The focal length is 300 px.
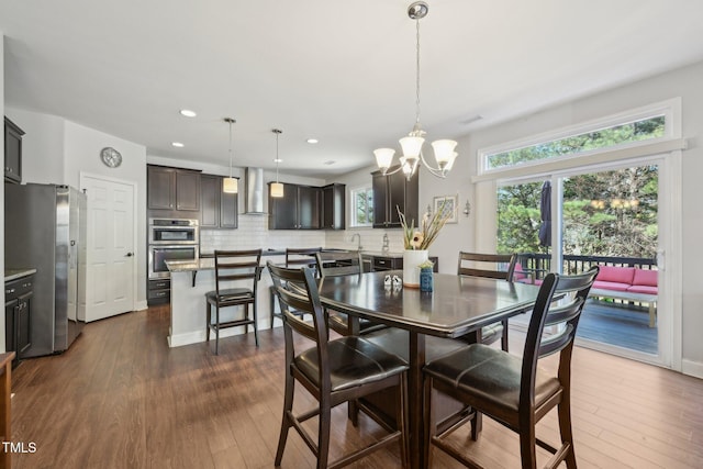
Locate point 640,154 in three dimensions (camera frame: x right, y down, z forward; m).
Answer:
(2.64, -0.73, 2.76)

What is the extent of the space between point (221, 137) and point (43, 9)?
2455 millimetres

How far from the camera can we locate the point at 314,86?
2.86 metres

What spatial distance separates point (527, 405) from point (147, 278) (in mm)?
5454

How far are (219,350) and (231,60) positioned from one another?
8.95 ft

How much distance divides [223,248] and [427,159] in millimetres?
4205

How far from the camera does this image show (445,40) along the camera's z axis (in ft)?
7.10

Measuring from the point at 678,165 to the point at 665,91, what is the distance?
0.67 meters

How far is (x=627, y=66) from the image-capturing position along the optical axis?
2.52 meters

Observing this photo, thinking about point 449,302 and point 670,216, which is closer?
point 449,302

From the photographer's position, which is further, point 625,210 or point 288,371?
point 625,210

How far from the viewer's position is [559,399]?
4.48 feet

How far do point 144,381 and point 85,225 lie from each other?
7.51 feet

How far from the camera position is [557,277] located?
1.07m

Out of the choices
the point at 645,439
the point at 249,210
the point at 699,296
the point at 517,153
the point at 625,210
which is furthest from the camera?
the point at 249,210

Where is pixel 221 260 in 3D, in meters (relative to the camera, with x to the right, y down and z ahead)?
(-1.46, 0.30, 3.39)

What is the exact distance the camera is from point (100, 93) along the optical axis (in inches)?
119

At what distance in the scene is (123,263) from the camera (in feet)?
14.8

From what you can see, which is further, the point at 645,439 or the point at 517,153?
the point at 517,153

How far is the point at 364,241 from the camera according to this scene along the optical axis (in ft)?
20.2

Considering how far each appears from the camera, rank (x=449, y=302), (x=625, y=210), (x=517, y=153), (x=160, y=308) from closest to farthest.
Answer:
(x=449, y=302) → (x=625, y=210) → (x=517, y=153) → (x=160, y=308)

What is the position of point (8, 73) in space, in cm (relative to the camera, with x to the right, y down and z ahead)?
(-299, -141, 264)

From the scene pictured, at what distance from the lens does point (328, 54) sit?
2357 millimetres
